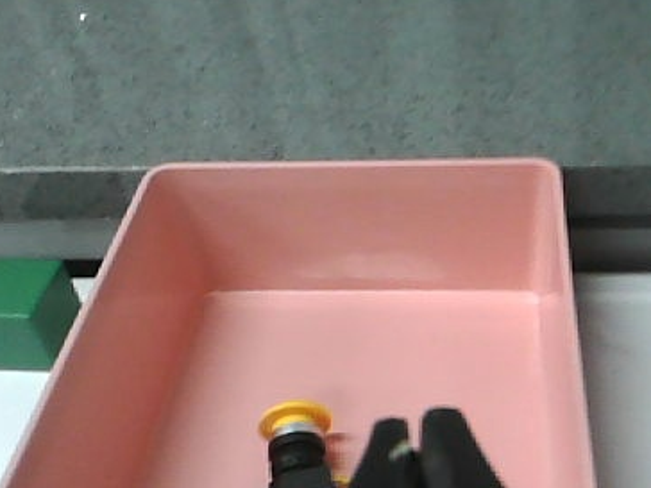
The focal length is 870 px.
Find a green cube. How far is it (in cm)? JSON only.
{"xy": [15, 315], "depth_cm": 49.8}
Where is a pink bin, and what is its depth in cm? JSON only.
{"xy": [369, 288], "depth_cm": 55.0}
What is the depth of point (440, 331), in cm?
52.3
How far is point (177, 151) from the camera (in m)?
0.529
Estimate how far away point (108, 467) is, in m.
0.429
